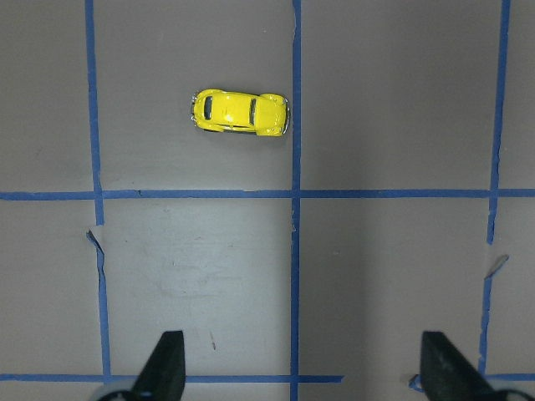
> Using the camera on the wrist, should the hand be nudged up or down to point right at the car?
Up
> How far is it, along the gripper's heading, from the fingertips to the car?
Approximately 283 mm
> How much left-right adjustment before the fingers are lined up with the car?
Left: 69 mm
